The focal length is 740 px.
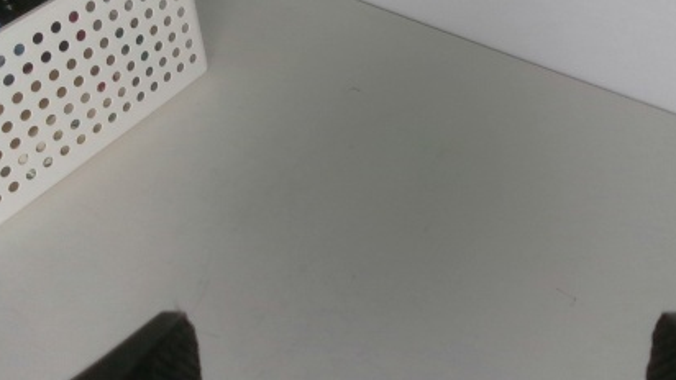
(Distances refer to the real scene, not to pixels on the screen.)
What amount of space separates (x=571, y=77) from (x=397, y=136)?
169mm

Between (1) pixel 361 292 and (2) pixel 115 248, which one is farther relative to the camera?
(2) pixel 115 248

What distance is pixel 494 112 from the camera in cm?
62.4

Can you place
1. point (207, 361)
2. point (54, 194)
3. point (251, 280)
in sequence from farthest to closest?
1. point (54, 194)
2. point (251, 280)
3. point (207, 361)

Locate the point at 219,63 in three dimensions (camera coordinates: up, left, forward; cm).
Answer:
(12.1, 11.3, 71.3)

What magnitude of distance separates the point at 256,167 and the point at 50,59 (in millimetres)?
170

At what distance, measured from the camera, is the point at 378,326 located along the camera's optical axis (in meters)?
0.49

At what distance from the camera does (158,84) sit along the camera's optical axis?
650mm

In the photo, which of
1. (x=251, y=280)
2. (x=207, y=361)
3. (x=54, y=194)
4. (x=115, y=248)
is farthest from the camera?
(x=54, y=194)

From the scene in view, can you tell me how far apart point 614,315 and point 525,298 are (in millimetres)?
57

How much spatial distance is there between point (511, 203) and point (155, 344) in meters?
0.47

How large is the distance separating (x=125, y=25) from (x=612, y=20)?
384mm

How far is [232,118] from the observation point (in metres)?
0.65

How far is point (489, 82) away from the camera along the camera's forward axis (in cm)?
65.1

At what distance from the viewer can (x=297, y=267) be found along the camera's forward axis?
529mm

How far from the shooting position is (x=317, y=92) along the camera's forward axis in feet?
2.18

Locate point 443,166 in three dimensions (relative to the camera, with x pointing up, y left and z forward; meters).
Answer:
(0.019, -0.084, 0.585)

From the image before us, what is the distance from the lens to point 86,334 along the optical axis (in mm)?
511

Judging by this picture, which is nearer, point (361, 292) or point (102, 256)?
point (361, 292)

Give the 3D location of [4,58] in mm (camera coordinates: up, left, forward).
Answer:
(88, 222, 509)

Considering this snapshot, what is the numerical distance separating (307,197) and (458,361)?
0.18 m

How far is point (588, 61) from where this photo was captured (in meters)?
0.62
